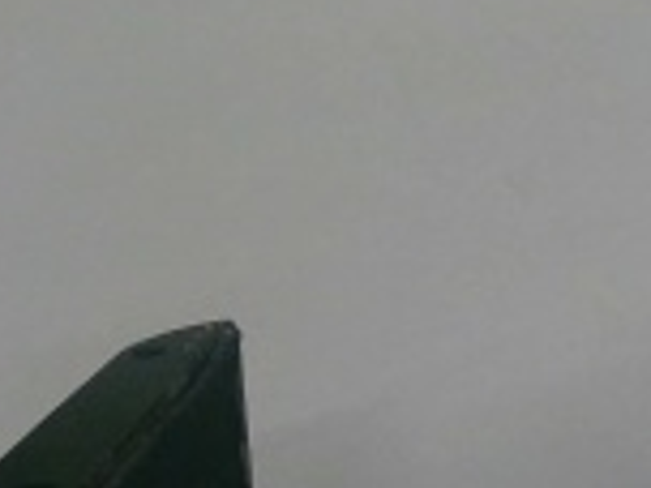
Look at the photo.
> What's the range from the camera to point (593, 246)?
Approx. 21.9 cm.
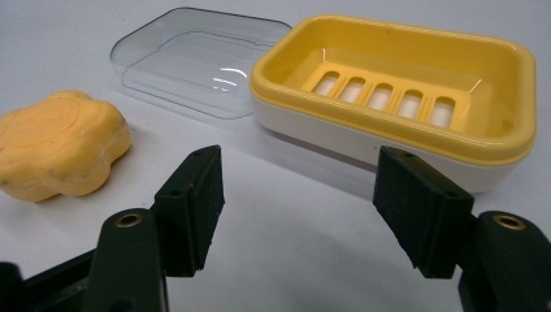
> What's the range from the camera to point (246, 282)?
Approx. 11.5 cm.
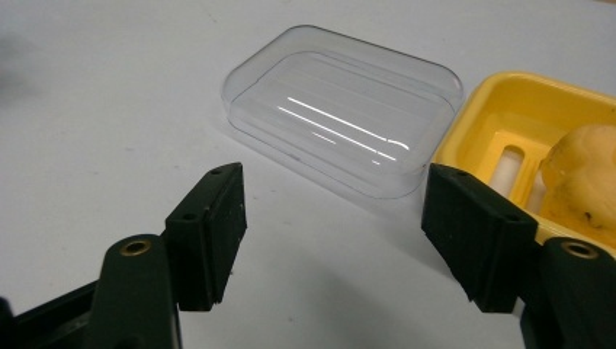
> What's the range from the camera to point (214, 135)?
Approx. 19.5 cm.
